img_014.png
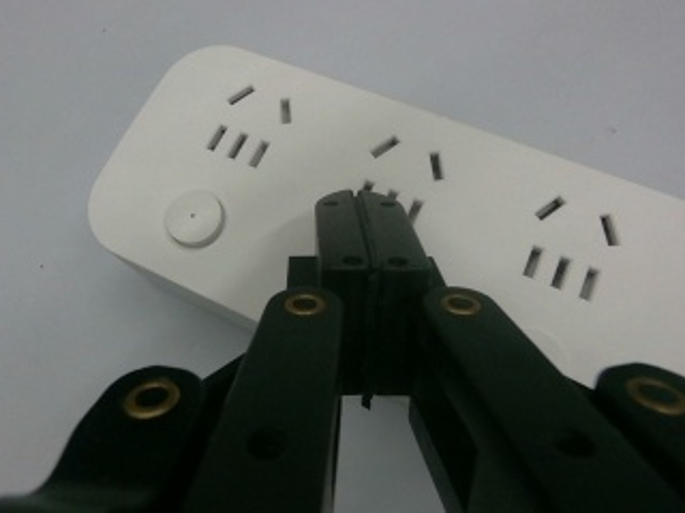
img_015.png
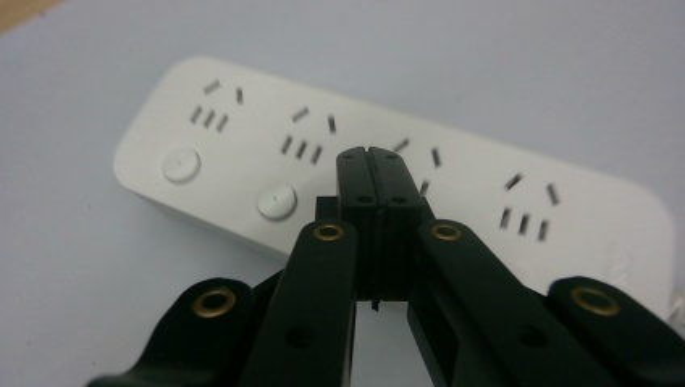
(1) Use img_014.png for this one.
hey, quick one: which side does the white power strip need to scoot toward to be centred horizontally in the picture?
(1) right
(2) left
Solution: (2)
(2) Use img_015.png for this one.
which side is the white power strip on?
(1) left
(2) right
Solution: (1)
